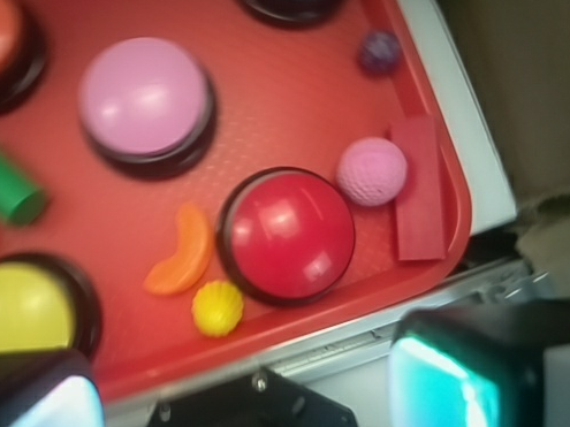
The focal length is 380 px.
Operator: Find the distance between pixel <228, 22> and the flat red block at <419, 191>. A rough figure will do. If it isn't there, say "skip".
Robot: ~17 centimetres.
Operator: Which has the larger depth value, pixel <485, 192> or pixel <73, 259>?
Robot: Pixel <485, 192>.
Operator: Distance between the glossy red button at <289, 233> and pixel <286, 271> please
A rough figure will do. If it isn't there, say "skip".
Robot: ~2 centimetres.
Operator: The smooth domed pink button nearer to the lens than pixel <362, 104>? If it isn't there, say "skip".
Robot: Yes.
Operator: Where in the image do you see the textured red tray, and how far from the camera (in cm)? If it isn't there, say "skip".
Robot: <127, 254>, 23 centimetres
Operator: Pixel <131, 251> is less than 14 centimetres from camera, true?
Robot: No.
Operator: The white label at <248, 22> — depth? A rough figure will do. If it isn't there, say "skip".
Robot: skip
